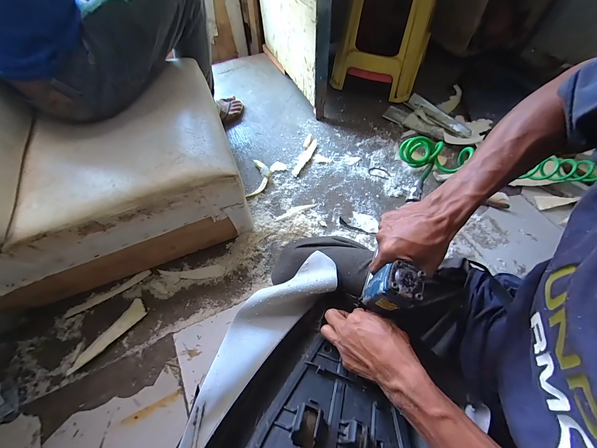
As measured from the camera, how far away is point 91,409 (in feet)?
1.890

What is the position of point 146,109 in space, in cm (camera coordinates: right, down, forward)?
(-39.8, -29.9, 65.9)

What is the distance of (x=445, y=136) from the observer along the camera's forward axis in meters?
0.993

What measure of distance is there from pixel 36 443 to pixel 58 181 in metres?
0.573

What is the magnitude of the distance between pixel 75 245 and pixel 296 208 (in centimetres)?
57.6

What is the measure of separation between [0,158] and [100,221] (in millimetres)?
211

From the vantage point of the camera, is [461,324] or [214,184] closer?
[461,324]

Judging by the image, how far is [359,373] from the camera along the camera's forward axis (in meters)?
0.330

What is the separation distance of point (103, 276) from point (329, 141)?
87.0 cm

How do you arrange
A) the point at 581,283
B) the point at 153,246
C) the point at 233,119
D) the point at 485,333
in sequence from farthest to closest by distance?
the point at 233,119, the point at 153,246, the point at 485,333, the point at 581,283

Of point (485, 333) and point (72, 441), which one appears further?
point (72, 441)

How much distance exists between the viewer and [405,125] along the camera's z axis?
104.3 centimetres

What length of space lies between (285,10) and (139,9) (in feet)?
1.680

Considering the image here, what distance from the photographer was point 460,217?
1.041ft

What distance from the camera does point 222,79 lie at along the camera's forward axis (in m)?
1.188

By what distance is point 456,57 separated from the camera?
3.966 feet

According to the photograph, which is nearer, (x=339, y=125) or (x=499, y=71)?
(x=339, y=125)

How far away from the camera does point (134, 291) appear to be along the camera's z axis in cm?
71.6

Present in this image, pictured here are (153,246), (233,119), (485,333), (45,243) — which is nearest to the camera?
(485,333)

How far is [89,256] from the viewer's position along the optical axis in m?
0.604

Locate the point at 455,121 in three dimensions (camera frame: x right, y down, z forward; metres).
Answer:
(0.636, -0.416, 1.018)

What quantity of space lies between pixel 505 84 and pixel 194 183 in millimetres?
1509

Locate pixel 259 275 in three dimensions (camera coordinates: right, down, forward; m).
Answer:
(-0.116, 0.153, 0.744)
